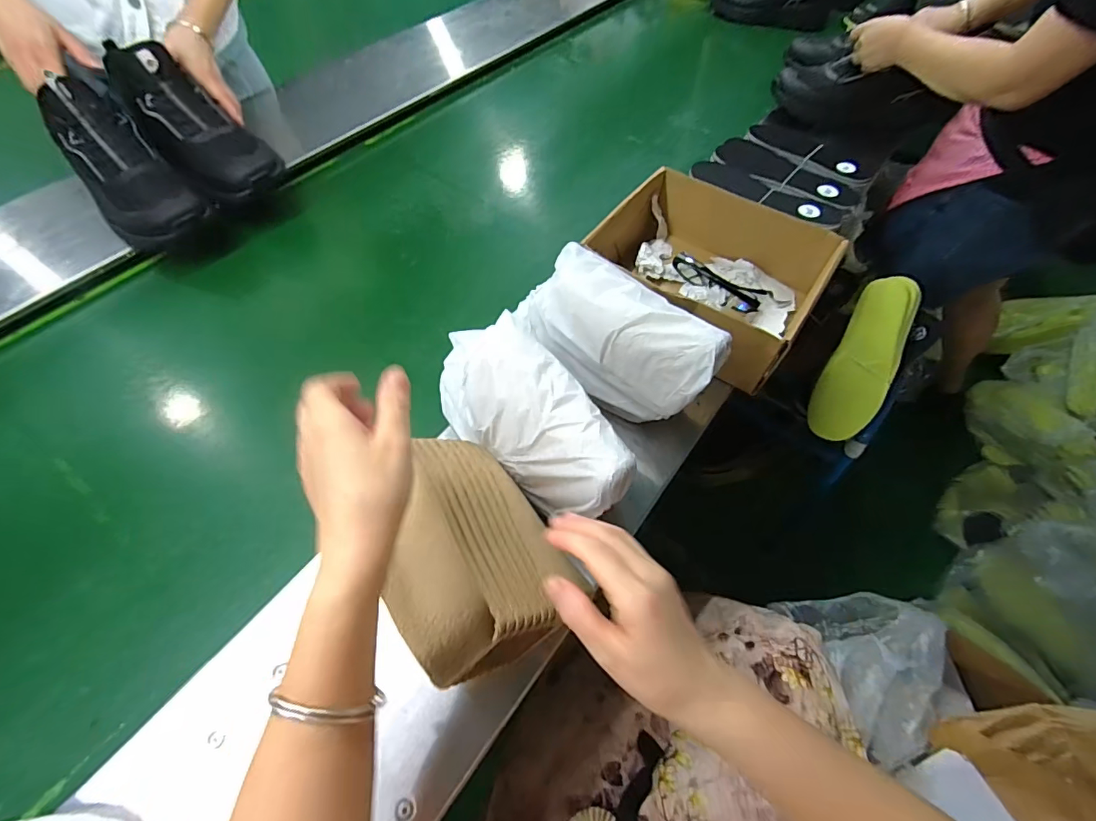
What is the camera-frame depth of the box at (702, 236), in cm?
63.6
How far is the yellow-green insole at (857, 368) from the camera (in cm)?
84.3
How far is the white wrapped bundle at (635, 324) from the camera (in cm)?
52.4
